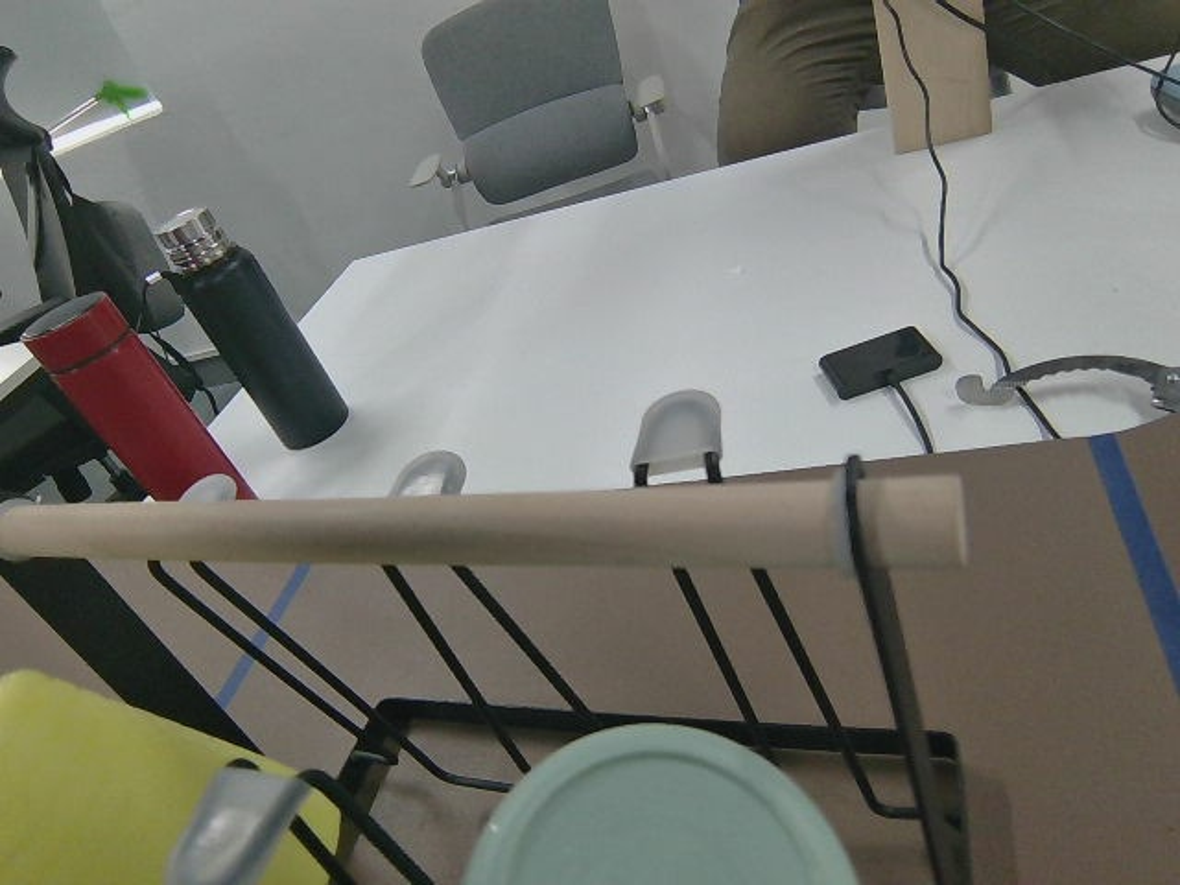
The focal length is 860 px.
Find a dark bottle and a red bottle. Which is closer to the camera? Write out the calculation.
Dark bottle: pixel (224, 284), depth: about 72.6 cm
Red bottle: pixel (83, 342), depth: about 59.7 cm
Compare the depths: 59.7 < 72.6
Answer: red bottle
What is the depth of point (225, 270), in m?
0.725
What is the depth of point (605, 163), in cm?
206.7
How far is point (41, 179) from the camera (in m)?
1.891
